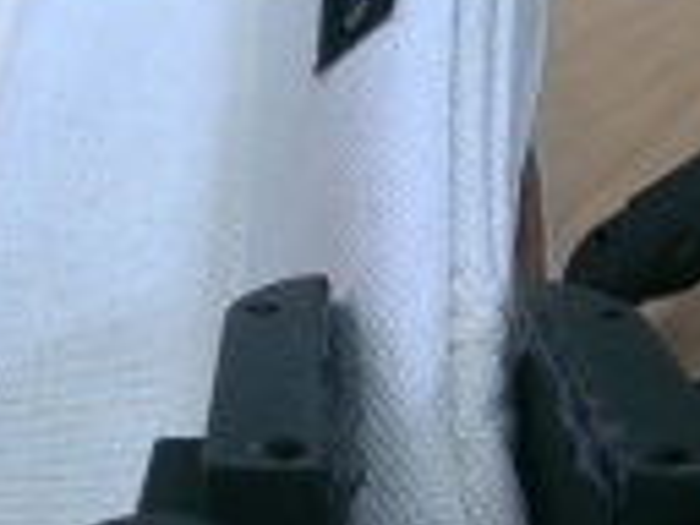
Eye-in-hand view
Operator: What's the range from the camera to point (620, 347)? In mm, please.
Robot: 99 millimetres
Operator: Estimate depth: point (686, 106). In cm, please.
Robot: 29.2 centimetres
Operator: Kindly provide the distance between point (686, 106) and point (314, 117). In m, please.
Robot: 0.160 metres
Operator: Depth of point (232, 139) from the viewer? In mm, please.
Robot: 213 millimetres
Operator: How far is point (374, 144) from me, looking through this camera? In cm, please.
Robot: 13.2 centimetres
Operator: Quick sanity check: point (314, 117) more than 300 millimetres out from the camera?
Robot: No
